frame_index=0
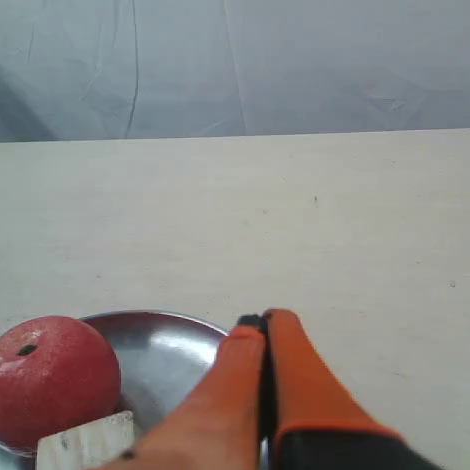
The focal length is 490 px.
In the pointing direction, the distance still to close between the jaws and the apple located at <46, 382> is 0.112 meters.
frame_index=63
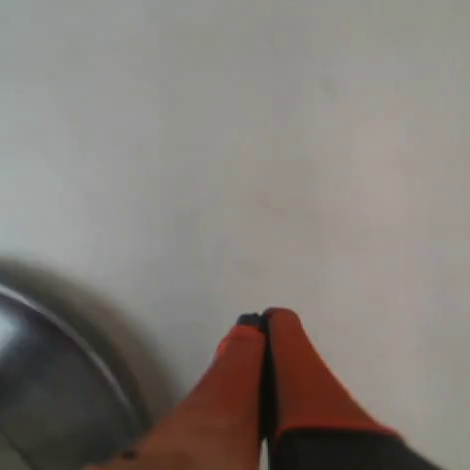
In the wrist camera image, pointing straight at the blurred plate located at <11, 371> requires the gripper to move down.
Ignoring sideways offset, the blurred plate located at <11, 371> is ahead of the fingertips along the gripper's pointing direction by 0.128 meters.
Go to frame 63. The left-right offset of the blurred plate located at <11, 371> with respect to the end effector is 0.140 meters to the left.
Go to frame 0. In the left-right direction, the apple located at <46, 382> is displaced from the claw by 0.114 meters to the left.
